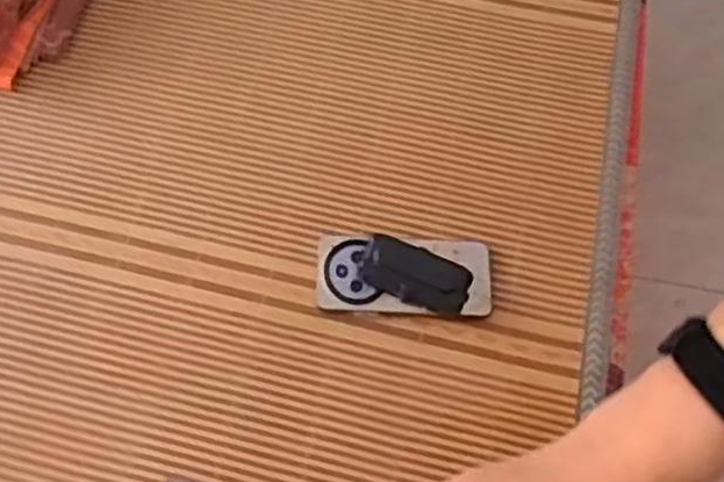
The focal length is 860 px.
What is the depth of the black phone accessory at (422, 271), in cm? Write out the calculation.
Edges: (362, 251), (468, 299)
True size ≈ 11.1 cm
Apparent size = √((468 - 362)² + (299 - 251)²) = 116 px
Distance from the camera = focal length × true size / apparent size = 860 × 11.1 / 116 = 82.3 cm
